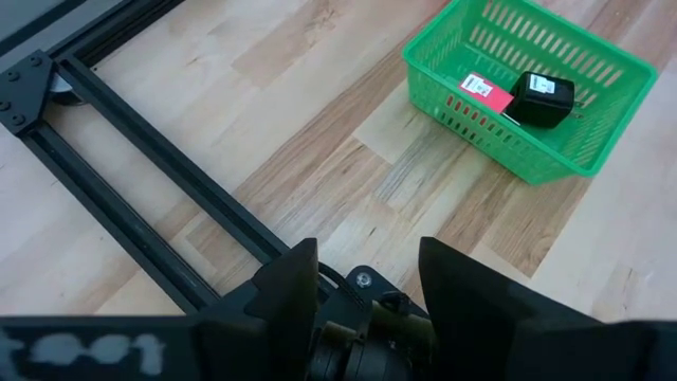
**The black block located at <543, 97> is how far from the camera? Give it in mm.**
262

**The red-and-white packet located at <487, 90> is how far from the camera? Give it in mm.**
262

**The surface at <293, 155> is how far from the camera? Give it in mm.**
279

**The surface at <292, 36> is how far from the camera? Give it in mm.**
323

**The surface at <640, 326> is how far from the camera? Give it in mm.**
37

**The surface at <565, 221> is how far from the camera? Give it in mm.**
263

